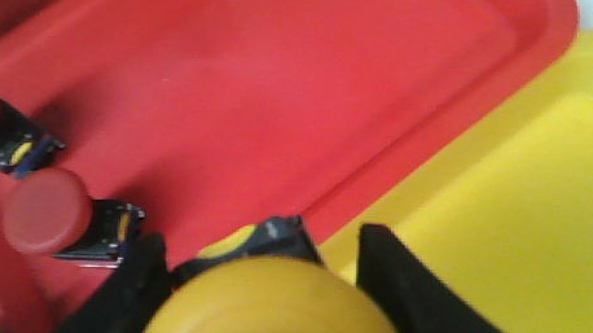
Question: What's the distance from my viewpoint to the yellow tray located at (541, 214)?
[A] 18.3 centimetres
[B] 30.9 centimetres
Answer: [B]

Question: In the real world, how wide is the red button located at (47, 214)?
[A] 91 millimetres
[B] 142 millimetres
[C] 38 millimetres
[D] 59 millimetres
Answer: [C]

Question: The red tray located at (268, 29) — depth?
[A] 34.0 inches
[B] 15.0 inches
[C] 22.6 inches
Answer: [B]

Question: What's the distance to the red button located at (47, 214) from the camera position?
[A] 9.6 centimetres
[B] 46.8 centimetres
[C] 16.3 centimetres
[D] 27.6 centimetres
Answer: [D]

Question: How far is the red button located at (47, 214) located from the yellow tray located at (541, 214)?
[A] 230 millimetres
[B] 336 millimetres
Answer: [A]

